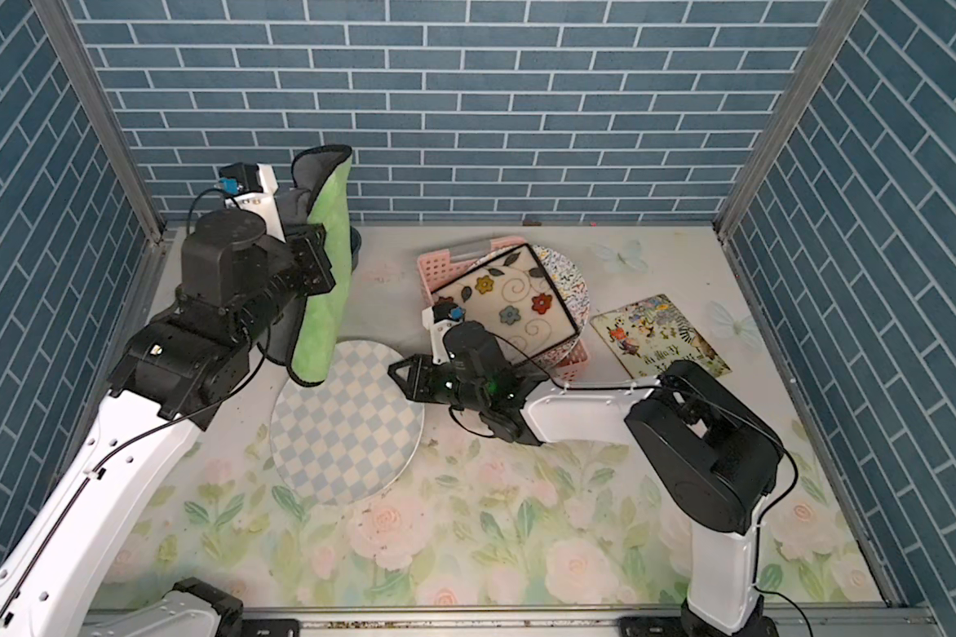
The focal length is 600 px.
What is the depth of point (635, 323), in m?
1.076
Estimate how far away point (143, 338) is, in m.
0.476
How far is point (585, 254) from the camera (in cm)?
120.1
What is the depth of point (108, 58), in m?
0.988
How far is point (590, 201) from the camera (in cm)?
122.8
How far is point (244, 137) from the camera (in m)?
1.109
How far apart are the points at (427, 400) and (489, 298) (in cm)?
26.4
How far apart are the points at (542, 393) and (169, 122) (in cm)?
81.8
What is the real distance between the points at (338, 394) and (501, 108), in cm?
56.4
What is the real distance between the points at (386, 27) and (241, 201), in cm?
51.0
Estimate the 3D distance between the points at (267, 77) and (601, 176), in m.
0.651
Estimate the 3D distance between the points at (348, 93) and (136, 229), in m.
0.535
